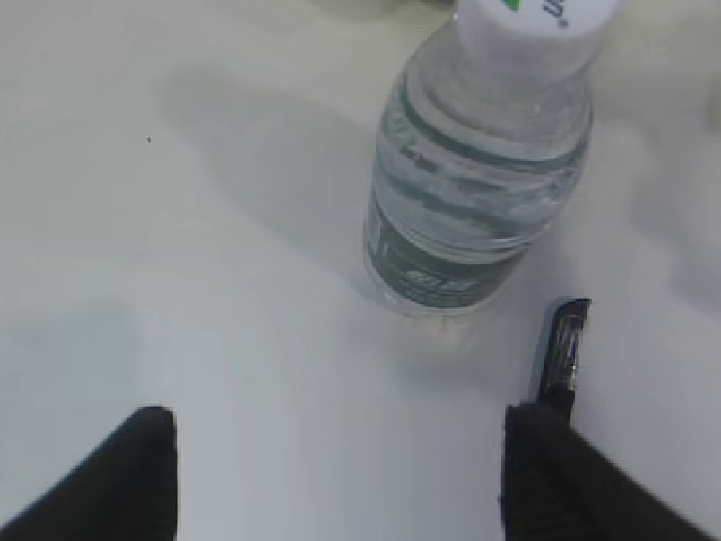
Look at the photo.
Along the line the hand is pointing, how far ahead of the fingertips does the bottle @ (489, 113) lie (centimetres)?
8.3 cm
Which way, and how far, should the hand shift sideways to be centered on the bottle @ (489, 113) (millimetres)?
Right by 35 mm
